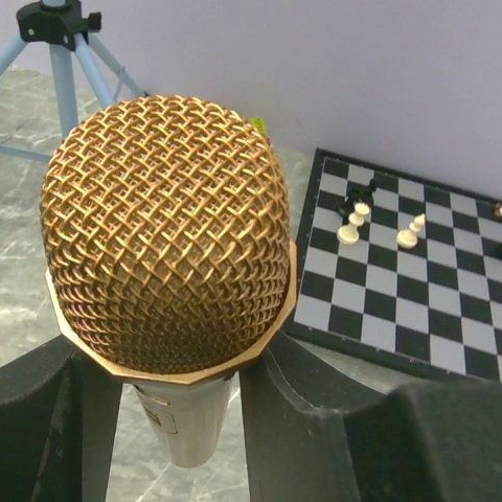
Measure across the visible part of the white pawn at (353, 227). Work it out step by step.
True span ≈ 5.5 cm
Edge pixels: (343, 243), (368, 205)
Span in pixels = √((368 − 343)² + (243 − 205)²) = 45 px
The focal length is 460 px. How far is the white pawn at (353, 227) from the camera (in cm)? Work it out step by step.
Distance from the camera = focal length × true span / span in pixels = 460 × 5.5 / 45 = 56.2 cm
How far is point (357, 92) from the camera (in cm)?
59.7
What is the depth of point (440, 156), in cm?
61.8
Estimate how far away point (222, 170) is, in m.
0.078
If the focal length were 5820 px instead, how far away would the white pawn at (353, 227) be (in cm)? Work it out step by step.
Distance from the camera = focal length × true span / span in pixels = 5820 × 5.5 / 45 = 711.3 cm
